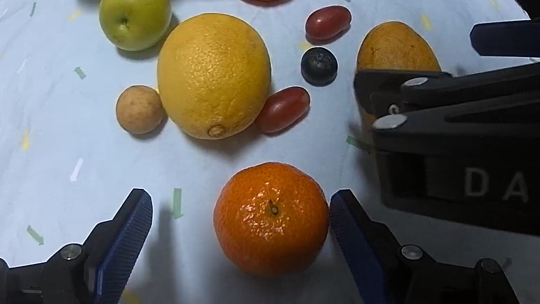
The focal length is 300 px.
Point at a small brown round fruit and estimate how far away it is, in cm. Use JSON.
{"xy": [140, 113], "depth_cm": 14.2}
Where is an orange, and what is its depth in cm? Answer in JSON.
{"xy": [271, 211], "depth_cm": 9.9}
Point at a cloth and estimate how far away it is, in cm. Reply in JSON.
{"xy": [39, 161], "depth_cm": 15.4}
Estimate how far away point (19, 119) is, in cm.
17.0
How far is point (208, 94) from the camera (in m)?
0.115
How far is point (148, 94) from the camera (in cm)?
14.6
